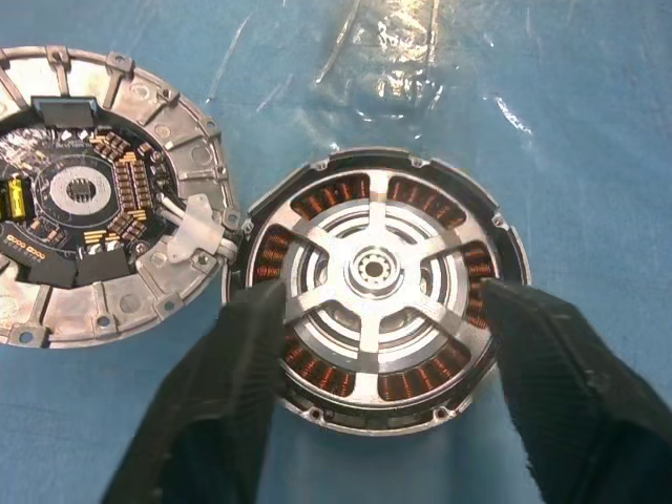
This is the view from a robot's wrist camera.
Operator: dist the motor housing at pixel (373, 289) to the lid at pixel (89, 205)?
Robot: 3.5 inches
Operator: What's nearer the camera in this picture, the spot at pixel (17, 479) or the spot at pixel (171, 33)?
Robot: the spot at pixel (17, 479)
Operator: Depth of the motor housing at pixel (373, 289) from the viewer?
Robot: 4.9 inches
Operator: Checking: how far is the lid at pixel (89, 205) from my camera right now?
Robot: 4.8 inches
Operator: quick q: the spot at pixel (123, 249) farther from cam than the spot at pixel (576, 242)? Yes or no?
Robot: no
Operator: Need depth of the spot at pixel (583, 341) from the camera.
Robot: 2.8 inches
